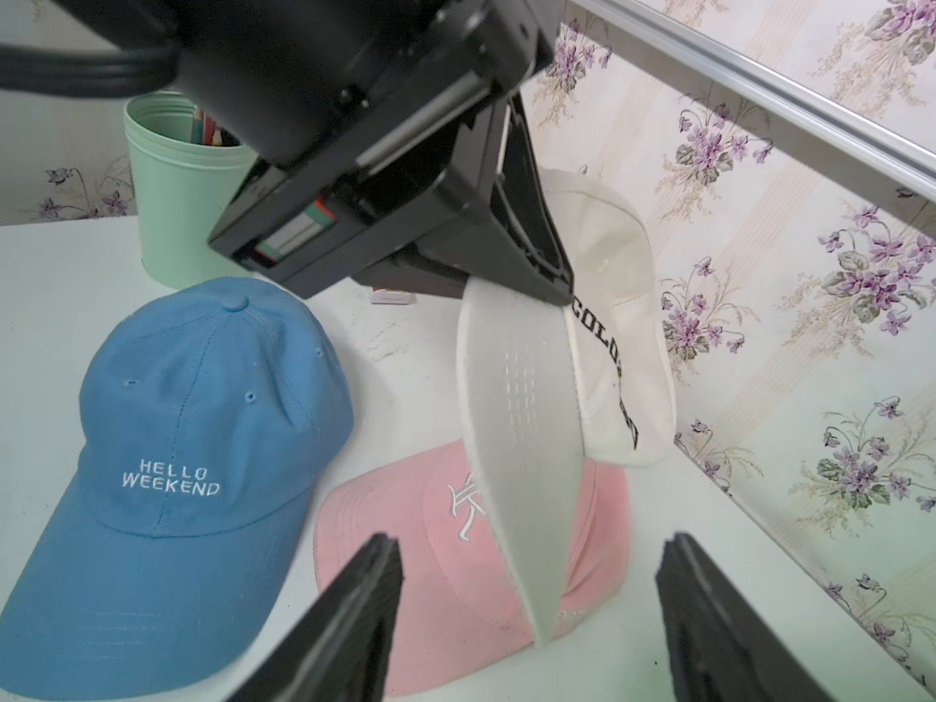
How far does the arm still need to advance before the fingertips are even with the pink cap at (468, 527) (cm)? 15.9
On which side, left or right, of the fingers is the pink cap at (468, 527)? left
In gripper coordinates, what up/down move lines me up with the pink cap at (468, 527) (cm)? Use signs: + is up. -19.3
